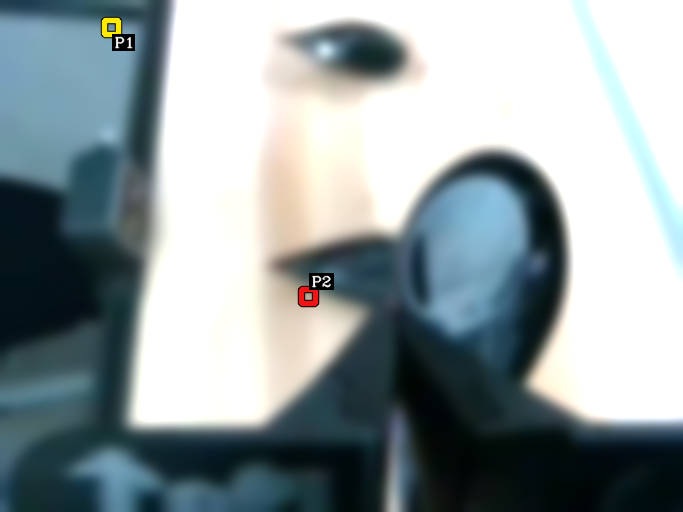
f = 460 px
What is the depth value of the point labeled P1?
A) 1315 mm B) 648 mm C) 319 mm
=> A)
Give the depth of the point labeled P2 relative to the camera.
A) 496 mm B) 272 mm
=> B)
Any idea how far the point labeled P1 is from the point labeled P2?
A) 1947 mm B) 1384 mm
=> B)
